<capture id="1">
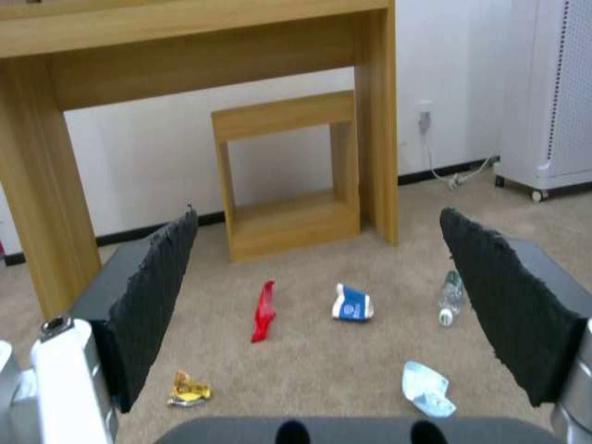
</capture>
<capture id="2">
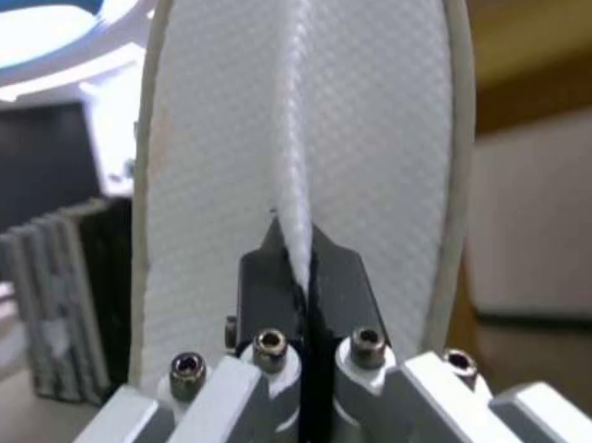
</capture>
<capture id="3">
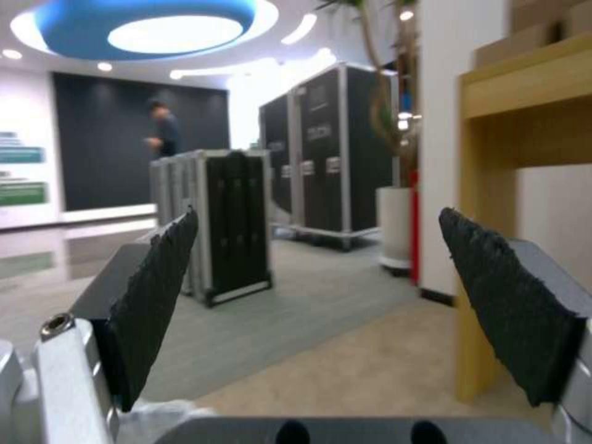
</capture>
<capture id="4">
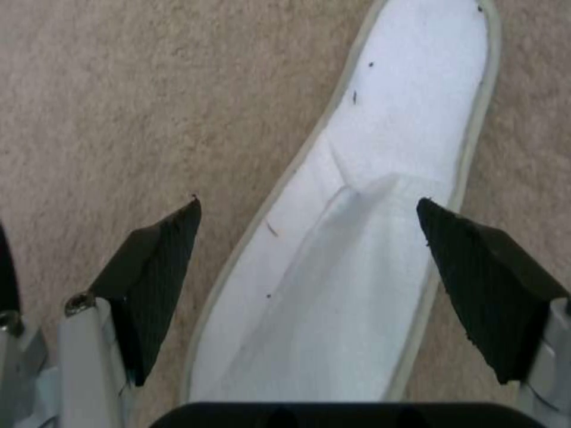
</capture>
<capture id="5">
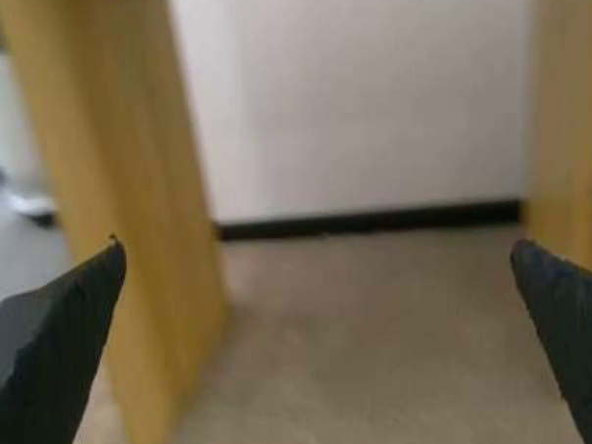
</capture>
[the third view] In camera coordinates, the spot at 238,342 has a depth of one hundred thirty-five centimetres.
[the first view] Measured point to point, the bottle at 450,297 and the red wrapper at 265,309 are fifty-four centimetres apart.
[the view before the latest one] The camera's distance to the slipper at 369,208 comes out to fifteen centimetres.
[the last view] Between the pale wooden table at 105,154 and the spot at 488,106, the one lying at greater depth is the spot at 488,106.
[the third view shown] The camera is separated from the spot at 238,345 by one hundred thirty-two centimetres.
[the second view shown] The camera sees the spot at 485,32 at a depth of eighty-seven centimetres.
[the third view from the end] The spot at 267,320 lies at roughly one hundred fifty-four centimetres from the camera.
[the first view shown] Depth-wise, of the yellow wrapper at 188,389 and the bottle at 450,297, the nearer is the yellow wrapper.
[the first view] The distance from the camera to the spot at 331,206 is one hundred forty-two centimetres.
